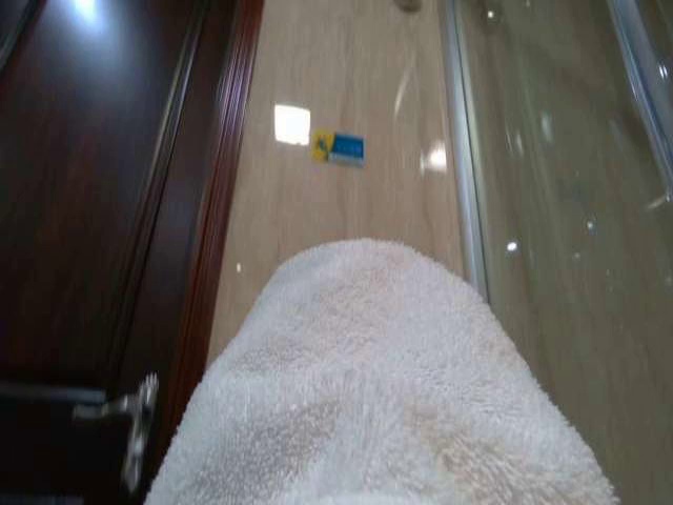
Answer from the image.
> Work out how far point column 68, row 356 is from the camera's viewpoint. (Unit: cm) Answer in JSON.
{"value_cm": 61.9}
> Work out how far point column 44, row 198 is from the camera's viewpoint. (Unit: cm) Answer in JSON.
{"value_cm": 71.6}
> Work out how far point column 481, row 27 is from the camera's viewpoint. (Unit: cm) Answer in JSON.
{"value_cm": 94.3}
> Work out how far point column 98, row 360 is from the camera's viewpoint. (Unit: cm) Answer in JSON.
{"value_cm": 62.3}
> Work out how far point column 435, row 193 is from the camera's viewpoint. (Unit: cm) Answer in JSON.
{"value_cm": 75.5}
> Work out how far point column 207, row 107 is from the camera's viewpoint. (Unit: cm) Answer in JSON.
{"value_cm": 85.8}
